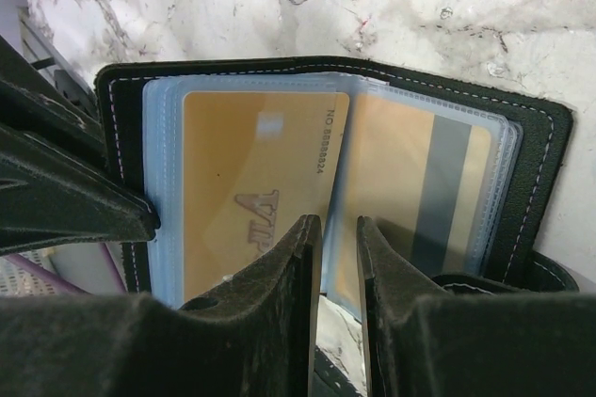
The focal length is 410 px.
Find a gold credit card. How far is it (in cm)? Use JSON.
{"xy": [263, 137], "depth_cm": 13.1}
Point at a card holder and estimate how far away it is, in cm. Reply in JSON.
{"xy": [537, 117], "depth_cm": 10.6}
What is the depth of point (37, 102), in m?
0.121
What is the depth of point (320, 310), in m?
0.193
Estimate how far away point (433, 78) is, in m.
0.127
